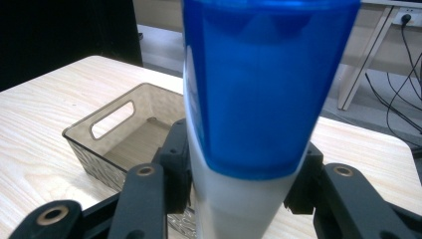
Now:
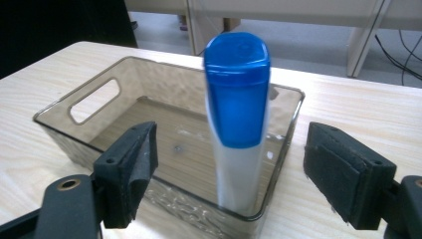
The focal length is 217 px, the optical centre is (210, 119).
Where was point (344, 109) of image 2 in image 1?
[329, 148]
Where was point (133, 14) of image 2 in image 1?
[140, 26]
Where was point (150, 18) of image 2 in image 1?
[156, 31]
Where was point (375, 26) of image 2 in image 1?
[365, 66]
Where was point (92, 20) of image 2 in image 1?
[102, 30]
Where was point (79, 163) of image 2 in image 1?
[93, 175]
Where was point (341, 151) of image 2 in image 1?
on the gripper
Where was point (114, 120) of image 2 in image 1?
[126, 138]
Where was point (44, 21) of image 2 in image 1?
[57, 27]
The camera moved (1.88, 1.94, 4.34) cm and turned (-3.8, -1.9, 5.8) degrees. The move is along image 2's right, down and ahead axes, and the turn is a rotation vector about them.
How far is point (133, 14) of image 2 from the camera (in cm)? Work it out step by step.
In image 1: (140, 26)
Lens distortion: small
With the camera's turn undone = (140, 26) rotated by (3.8, 1.9, -5.8) degrees = (136, 17)
Shift in x = 136 - 133 = 3 px, too small to triangulate
Depth ≈ 274.2 cm
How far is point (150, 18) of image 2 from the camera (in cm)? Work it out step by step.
In image 1: (156, 31)
Lens distortion: small
With the camera's turn undone = (156, 31) rotated by (3.8, 1.9, -5.8) degrees = (153, 20)
Shift in x = 153 - 150 = 3 px, too small to triangulate
Depth ≈ 259.4 cm
